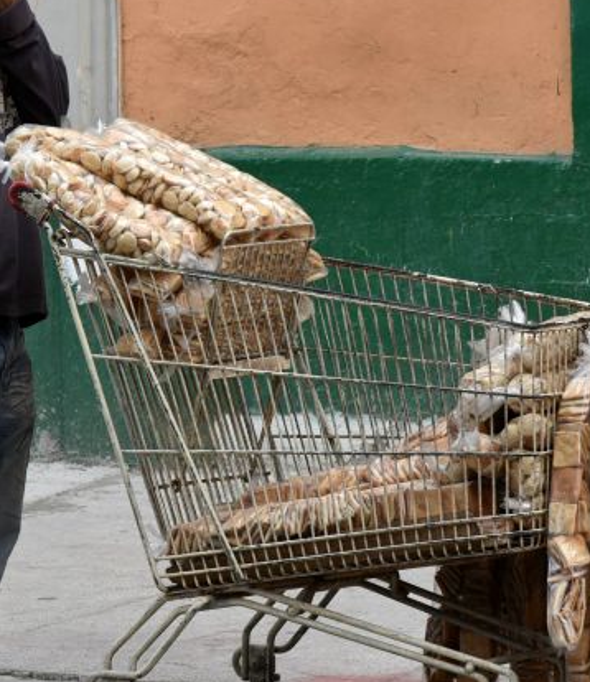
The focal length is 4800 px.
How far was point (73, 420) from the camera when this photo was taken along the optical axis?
19542mm

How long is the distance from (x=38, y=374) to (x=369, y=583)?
8833mm

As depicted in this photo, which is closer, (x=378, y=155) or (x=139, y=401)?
(x=139, y=401)

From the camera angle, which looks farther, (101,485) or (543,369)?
(101,485)

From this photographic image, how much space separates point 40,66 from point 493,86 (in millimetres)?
6841

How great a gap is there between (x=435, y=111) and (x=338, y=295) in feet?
27.3

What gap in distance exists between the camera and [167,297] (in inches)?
410

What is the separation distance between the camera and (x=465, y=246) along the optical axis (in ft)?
60.0

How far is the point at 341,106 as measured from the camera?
736 inches

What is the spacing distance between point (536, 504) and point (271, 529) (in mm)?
607

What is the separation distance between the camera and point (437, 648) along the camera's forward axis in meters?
10.5

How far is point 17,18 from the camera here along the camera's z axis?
1137 cm

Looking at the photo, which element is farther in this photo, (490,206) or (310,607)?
(490,206)

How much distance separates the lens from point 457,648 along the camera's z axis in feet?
37.4

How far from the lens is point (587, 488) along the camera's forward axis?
10351 mm

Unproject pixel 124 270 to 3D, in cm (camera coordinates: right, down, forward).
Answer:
(-37, -15, 1051)

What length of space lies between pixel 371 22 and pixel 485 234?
0.99 meters

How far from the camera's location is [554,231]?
1793 cm

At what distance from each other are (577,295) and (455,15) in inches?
47.6

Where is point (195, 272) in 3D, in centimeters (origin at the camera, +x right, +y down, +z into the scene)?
(-21, -15, 1028)

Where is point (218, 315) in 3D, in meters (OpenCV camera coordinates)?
(-0.17, -0.06, 10.57)
